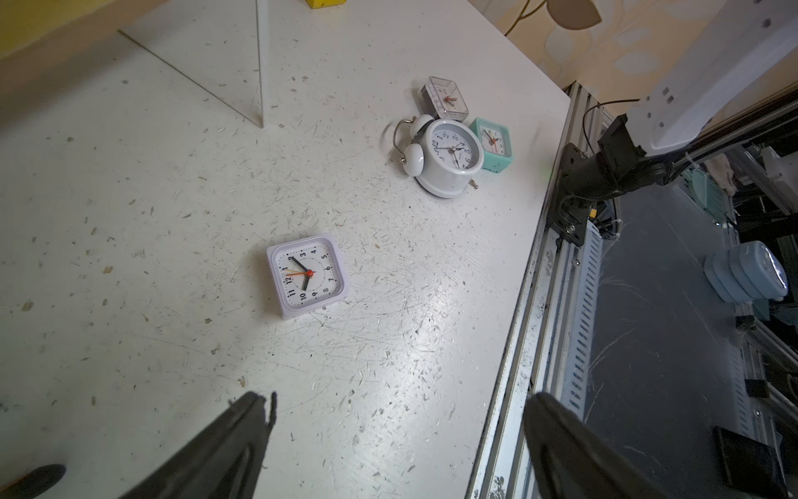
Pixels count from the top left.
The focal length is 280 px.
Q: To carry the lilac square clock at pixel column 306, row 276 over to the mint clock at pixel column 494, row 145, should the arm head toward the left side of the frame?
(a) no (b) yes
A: a
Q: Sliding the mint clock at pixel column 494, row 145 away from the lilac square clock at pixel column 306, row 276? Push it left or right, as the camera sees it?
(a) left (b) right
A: b
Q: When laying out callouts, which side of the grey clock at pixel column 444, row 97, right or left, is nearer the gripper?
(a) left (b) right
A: a
